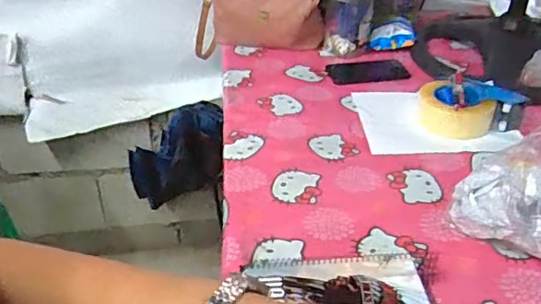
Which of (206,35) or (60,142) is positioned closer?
(206,35)

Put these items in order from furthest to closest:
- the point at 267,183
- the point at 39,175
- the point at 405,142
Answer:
the point at 39,175
the point at 405,142
the point at 267,183

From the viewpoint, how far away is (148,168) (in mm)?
1417

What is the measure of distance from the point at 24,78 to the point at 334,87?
74.2 cm

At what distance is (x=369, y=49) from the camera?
3.758 ft

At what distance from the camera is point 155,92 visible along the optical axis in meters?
1.353

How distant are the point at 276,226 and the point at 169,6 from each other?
76.6cm

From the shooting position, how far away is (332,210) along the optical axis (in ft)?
2.417

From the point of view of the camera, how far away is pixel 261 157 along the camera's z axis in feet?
2.749

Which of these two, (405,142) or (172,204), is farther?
(172,204)

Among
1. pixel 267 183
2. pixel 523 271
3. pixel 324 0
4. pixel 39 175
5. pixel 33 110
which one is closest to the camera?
pixel 523 271

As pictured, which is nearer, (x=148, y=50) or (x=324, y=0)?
(x=324, y=0)

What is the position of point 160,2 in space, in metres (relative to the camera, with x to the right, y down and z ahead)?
(-0.263, -0.359, 1.263)

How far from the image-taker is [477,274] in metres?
0.647

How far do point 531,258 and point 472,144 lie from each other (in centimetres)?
25.8

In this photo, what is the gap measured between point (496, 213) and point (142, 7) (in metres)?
0.952

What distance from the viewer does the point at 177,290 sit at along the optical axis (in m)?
0.326

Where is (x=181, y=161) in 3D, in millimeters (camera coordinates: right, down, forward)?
(-235, 25, 1394)

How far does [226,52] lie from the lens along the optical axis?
1163 millimetres

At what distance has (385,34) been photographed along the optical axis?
45.47 inches

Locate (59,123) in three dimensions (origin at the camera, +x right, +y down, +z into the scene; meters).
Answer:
(-0.516, -0.069, 1.301)

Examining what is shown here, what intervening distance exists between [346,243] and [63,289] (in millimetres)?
424

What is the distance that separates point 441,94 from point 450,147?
111 mm
